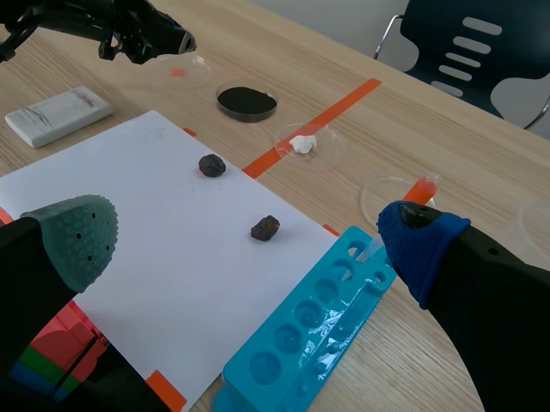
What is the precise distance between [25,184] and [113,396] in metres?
0.248

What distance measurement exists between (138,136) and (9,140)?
0.145 meters

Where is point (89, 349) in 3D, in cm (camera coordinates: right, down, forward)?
(-14.2, 10.9, 24.8)

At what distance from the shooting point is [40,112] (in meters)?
0.407

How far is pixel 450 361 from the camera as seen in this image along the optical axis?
0.288 metres

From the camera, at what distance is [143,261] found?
315 mm

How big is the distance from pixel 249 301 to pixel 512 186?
0.384 meters

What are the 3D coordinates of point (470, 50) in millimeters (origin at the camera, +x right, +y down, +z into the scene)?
(586, -477, 1025)

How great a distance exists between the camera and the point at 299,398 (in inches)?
8.49

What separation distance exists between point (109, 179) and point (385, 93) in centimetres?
43.6

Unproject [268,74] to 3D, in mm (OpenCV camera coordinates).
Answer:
(-20, -212, 548)

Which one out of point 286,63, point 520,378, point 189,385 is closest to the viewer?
point 520,378

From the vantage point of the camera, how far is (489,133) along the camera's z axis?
517mm

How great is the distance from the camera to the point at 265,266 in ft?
1.072

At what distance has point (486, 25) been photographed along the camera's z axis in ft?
3.124

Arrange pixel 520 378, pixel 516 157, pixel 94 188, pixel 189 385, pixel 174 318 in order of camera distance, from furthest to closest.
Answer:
pixel 516 157, pixel 94 188, pixel 174 318, pixel 189 385, pixel 520 378

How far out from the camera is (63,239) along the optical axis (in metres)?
0.087

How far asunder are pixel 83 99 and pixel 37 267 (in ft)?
1.416

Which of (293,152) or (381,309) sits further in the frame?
(293,152)

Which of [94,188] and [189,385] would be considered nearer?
[189,385]

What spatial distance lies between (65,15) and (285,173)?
10.90 inches

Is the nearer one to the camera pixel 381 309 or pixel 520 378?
pixel 520 378

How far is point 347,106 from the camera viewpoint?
1.699 feet
